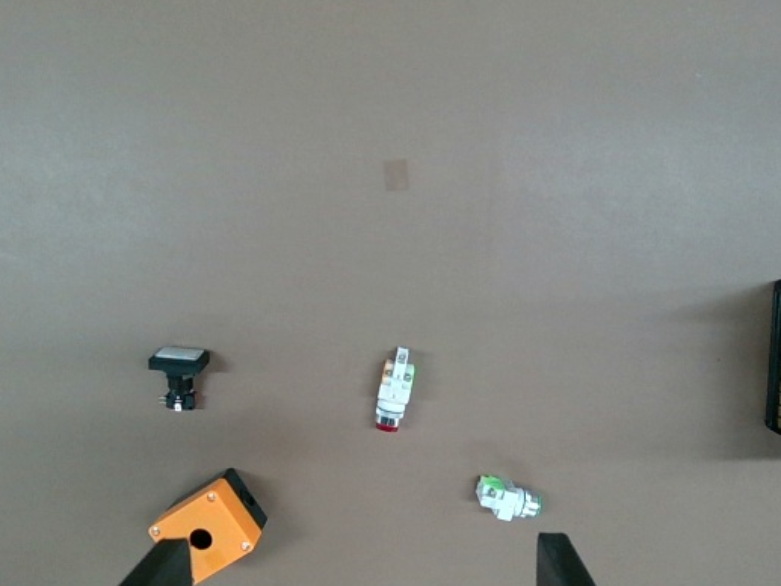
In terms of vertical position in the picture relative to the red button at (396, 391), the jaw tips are further down.
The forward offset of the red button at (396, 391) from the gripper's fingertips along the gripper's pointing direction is 404mm.
